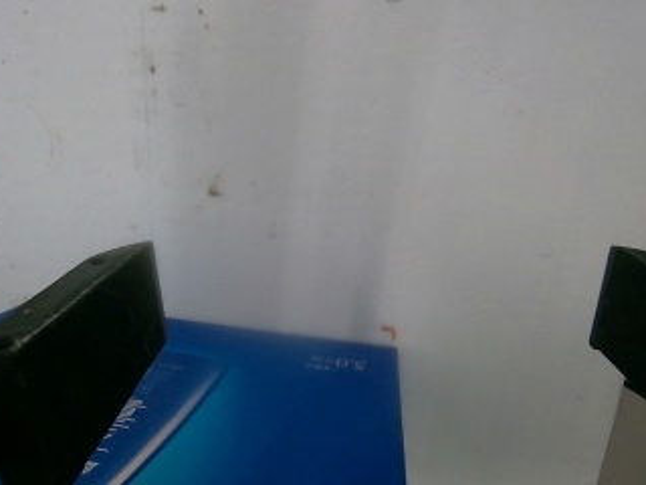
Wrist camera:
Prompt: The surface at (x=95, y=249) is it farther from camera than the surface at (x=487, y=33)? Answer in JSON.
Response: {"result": true}

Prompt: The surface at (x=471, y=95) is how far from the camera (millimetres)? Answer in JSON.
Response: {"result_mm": 232}

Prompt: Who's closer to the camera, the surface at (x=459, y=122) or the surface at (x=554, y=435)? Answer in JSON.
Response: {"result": "surface at (x=459, y=122)"}

